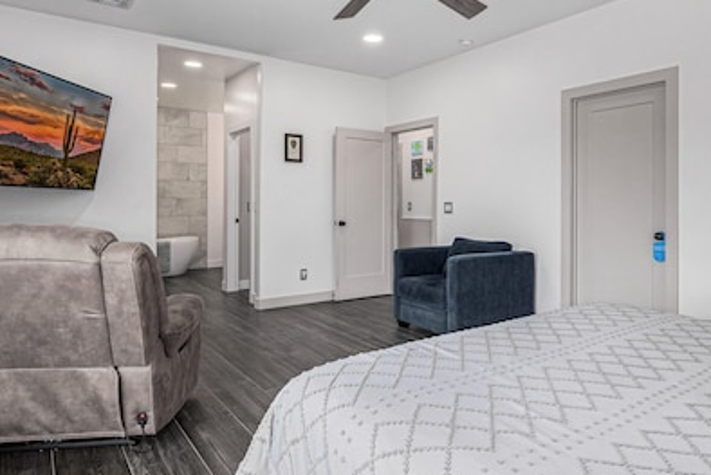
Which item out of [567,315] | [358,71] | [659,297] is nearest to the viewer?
[567,315]

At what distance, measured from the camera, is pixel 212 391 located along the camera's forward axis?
303 centimetres

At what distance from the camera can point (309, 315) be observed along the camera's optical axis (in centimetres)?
497

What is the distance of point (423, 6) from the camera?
142 inches

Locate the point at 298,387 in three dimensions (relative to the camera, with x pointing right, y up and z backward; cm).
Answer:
(-17, -46, -150)

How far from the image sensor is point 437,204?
17.1 feet

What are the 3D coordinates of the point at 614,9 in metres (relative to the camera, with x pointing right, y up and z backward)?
(2.02, 1.77, -3.41)

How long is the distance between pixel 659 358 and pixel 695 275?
6.34ft

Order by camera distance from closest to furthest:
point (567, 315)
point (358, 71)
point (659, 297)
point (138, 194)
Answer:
point (567, 315)
point (659, 297)
point (138, 194)
point (358, 71)

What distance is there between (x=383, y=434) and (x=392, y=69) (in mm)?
5018

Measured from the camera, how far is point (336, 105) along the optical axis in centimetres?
559

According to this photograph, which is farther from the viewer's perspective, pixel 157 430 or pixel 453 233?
pixel 453 233

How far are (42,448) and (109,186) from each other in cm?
267

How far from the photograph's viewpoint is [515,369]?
155cm

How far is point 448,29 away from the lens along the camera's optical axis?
4110mm

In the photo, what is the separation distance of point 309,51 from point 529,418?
176 inches

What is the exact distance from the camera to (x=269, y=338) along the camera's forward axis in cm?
413

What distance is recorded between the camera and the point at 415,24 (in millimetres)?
3999

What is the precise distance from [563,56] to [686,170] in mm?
1388

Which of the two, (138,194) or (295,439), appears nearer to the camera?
(295,439)

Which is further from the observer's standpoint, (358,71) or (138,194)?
(358,71)

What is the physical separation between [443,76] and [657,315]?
140 inches

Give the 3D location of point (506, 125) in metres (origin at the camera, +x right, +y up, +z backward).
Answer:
(1.46, 1.08, -4.37)
